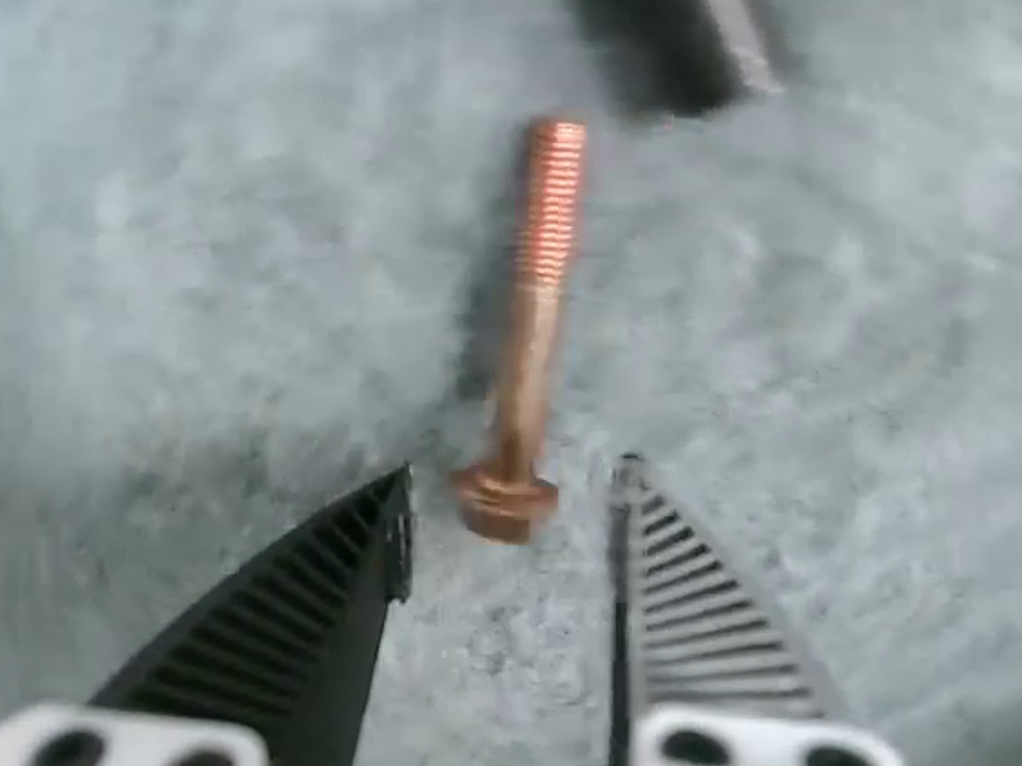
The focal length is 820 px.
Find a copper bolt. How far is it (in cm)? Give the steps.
Location: (533, 299)
Edges: (501, 543), (535, 120)
Size in the image = sqrt((535 - 501)^2 + (543 - 120)^2) = 424 px
Real size ≈ 7.8 cm
Depth = focal length * real size / size in the image = 820 * 7.8 / 424 = 15.1 cm
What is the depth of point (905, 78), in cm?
13.8
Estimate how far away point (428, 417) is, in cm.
16.9
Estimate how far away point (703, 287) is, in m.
0.154
